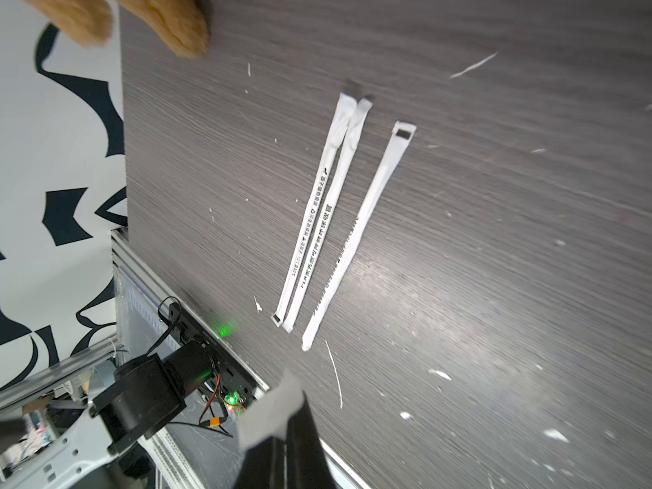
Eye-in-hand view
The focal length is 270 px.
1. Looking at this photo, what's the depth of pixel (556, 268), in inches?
7.4 in
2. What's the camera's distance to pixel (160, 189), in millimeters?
383 mm
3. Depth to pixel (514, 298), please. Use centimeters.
20.3 cm
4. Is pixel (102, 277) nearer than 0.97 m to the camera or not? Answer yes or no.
yes
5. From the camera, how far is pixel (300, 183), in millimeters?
261 mm
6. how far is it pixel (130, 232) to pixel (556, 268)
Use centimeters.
58.1 cm
